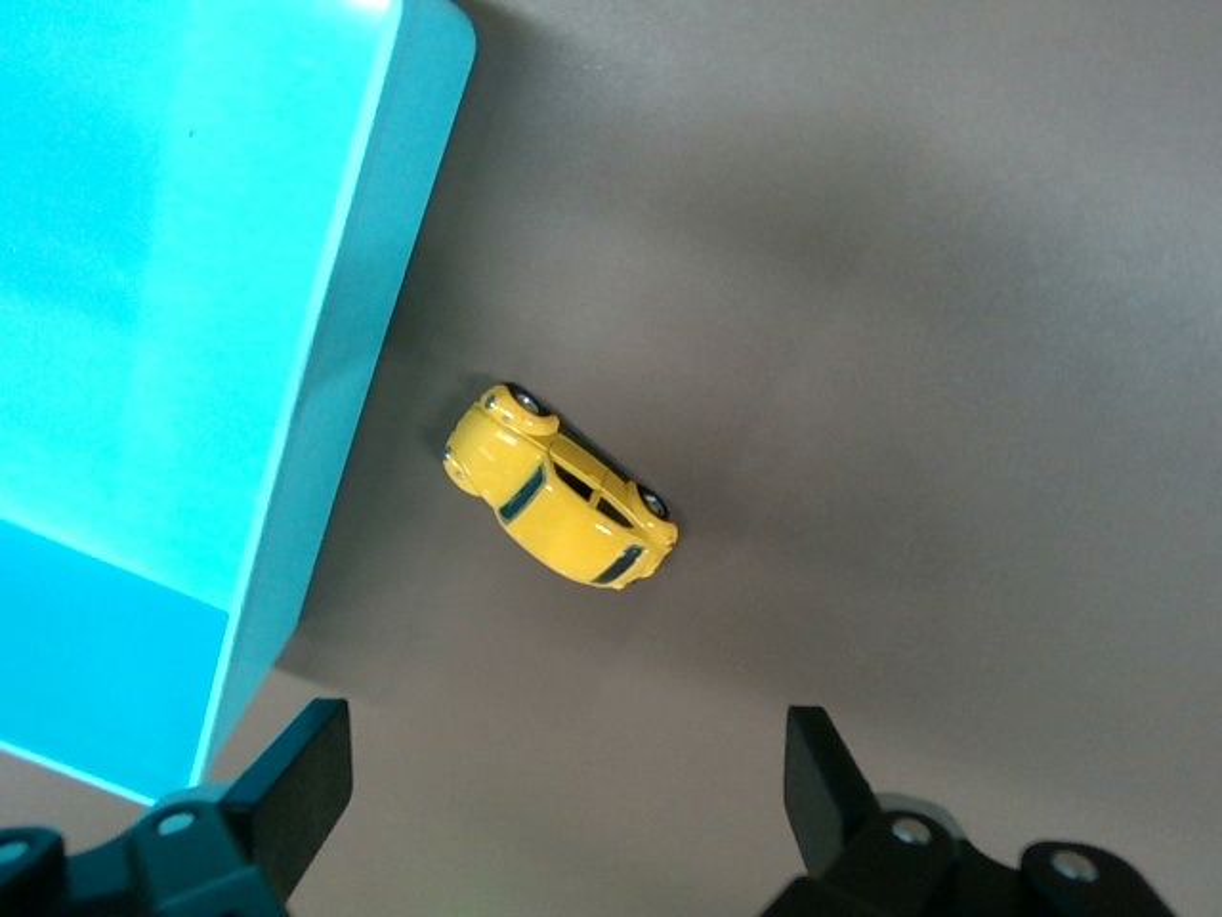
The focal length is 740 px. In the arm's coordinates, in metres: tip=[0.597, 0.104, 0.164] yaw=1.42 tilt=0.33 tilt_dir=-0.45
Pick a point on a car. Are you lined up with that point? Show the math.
Car: at (562, 512)
Where the gripper would land: (631, 453)
Gap right in the picture: about -0.025 m
Gap up in the picture: about -0.011 m
Picture right, in the arm's axes = (cos(yaw), sin(yaw)) = (cos(1.42), sin(1.42)) = (0.150, 0.989)
Picture up, in the arm's axes = (-sin(yaw), cos(yaw)) = (-0.989, 0.150)
Move = gap right * picture right + gap up * picture up = -0.025 * (0.150, 0.989) + (-0.011) * (-0.989, 0.150) = (0.007, -0.026) m
Target = tip + move = (0.597, 0.104) + (0.007, -0.026) = (0.604, 0.078) m
Length of the move = sqrt(0.007^2 + (-0.026)^2) = 0.027 m
Lined up (within 0.02 m)? 0.027 >= 0.02, so no
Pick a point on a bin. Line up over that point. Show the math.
Bin: at (193, 287)
Where the gripper would land: (631, 453)
Gap right in the picture: about -0.179 m
Gap up in the picture: about 0.074 m
Picture right, in the arm's axes = (cos(yaw), sin(yaw)) = (cos(1.42), sin(1.42)) = (0.150, 0.989)
Picture up, in the arm's axes = (-sin(yaw), cos(yaw)) = (-0.989, 0.150)
Move = gap right * picture right + gap up * picture up = -0.179 * (0.150, 0.989) + 0.074 * (-0.989, 0.150) = (-0.100, -0.166) m
Target = tip + move = (0.597, 0.104) + (-0.100, -0.166) = (0.497, -0.062) m
Length of the move = sqrt((-0.100)^2 + (-0.166)^2) = 0.194 m
Already lined up (within 0.02 m)? 0.194 >= 0.02, so no
